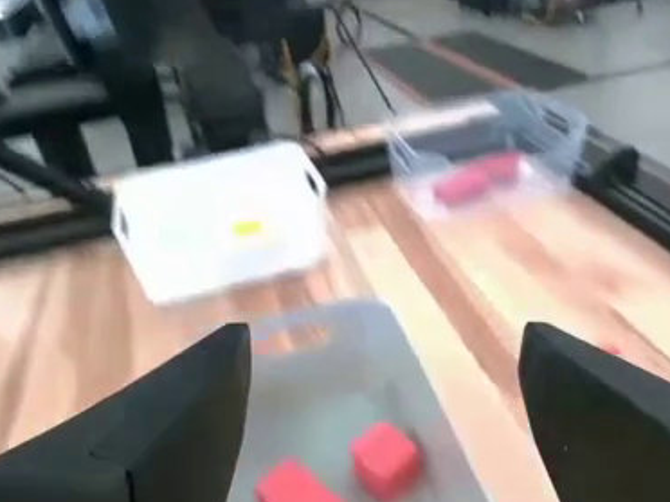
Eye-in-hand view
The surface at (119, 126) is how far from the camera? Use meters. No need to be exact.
1.05 m.
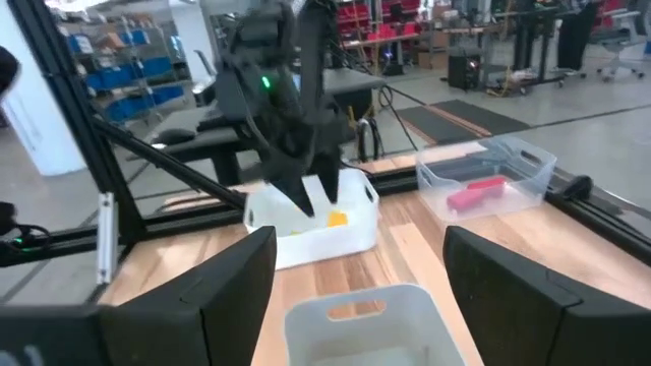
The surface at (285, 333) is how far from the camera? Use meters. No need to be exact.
0.29 m.
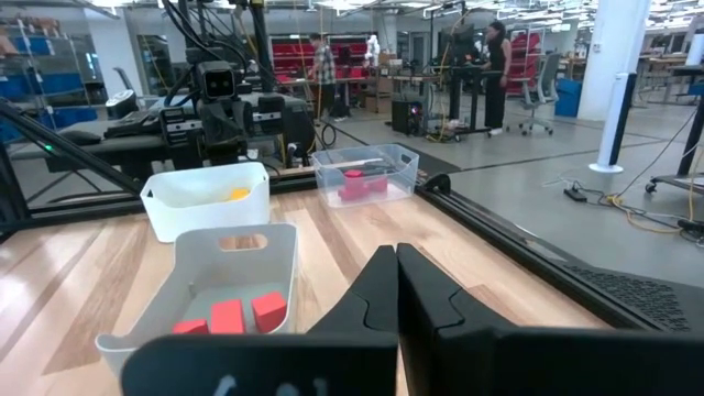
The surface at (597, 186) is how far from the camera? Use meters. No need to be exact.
3.06 m.
